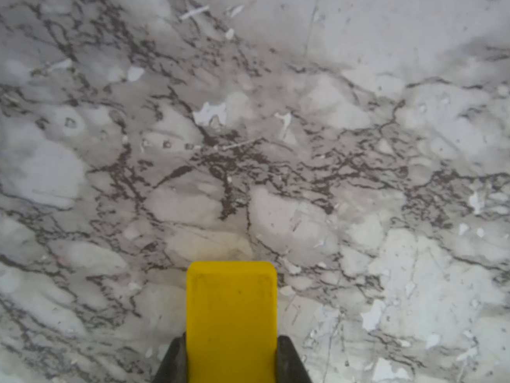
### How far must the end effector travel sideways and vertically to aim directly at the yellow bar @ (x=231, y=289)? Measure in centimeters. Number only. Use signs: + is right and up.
0.3, 2.5

